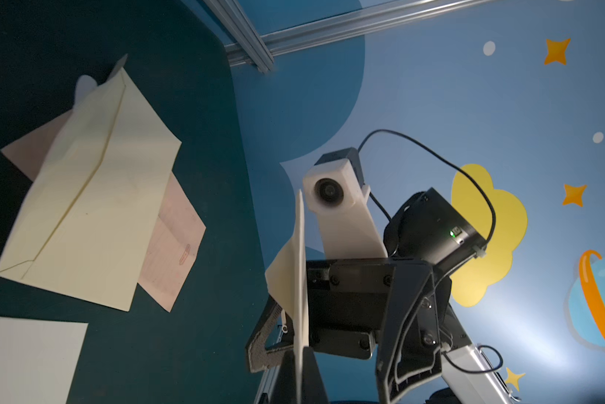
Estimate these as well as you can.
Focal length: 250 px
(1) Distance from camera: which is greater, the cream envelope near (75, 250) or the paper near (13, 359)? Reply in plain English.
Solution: Of the cream envelope near (75, 250) and the paper near (13, 359), the more remote from the camera is the cream envelope.
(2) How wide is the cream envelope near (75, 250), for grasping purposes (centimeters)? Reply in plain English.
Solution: To grasp the cream envelope near (75, 250), the gripper must open about 11.6 centimeters.
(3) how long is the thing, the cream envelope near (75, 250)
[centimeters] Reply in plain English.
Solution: The actual length of the cream envelope near (75, 250) is close to 21.7 centimeters.
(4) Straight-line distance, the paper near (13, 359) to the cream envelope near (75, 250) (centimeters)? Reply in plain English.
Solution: The straight-line distance between the paper near (13, 359) and the cream envelope near (75, 250) is 7.4 centimeters.
